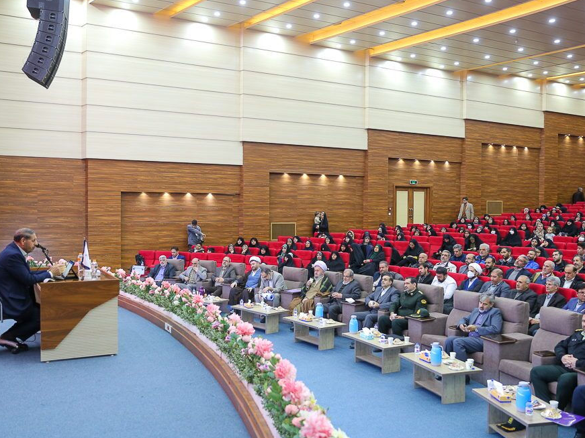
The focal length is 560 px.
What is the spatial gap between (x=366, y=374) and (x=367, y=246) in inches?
241

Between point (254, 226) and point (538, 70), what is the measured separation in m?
10.9

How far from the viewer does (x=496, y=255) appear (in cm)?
972

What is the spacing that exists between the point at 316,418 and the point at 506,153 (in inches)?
731

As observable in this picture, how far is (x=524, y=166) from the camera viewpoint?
19.8 meters

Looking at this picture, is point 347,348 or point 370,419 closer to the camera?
point 370,419

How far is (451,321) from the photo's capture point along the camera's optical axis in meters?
6.18

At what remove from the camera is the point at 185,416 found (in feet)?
13.3

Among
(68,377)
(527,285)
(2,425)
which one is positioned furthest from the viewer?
(527,285)

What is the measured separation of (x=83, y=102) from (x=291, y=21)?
5.35m

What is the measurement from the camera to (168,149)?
45.2ft

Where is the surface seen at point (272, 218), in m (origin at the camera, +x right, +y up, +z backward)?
(-0.55, 0.02, -15.35)

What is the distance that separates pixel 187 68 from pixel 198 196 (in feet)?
10.5

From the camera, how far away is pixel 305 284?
8.54 m

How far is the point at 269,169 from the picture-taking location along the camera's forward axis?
15065mm

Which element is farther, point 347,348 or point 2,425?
point 347,348

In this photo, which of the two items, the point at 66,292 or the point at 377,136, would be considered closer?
the point at 66,292

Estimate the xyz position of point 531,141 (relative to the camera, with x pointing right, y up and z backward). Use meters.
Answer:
(8.54, 2.78, -19.74)

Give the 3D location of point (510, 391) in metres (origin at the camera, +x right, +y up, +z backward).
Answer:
(1.61, -1.27, -4.06)

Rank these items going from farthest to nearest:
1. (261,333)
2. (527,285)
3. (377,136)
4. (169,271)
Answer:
(377,136)
(169,271)
(261,333)
(527,285)

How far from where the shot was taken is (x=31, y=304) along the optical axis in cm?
545

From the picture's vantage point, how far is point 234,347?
467 cm

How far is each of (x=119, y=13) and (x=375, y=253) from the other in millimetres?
8085
